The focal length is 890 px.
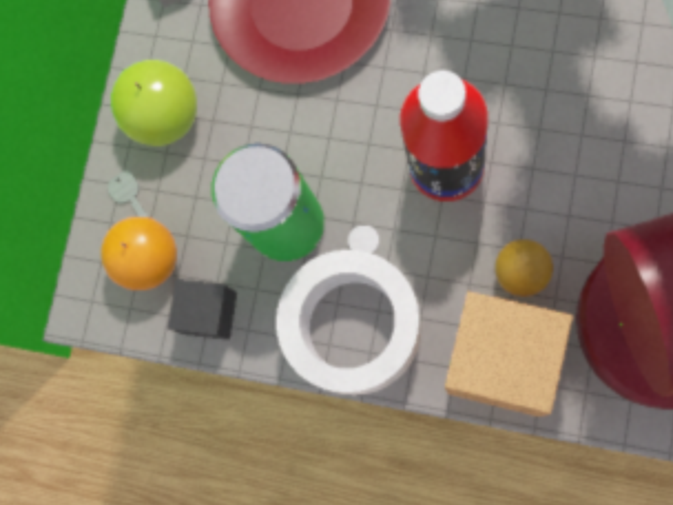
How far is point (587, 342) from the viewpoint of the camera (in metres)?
0.676

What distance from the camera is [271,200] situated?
0.642 metres

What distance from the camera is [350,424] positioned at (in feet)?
4.405

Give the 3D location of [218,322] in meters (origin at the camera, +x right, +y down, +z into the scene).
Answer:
(-0.094, 0.056, 0.713)

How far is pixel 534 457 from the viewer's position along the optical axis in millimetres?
1294

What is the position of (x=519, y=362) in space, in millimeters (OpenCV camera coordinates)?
(127, 77, 616)

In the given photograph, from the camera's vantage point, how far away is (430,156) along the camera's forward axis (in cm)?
63.8

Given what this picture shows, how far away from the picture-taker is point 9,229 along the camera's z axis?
3.927 feet

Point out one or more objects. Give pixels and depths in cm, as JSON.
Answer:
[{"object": "can", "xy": [268, 202], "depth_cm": 64.2}, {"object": "ball", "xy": [523, 266], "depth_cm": 68.3}]

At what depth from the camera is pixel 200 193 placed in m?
0.781

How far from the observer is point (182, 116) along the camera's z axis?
0.749 m
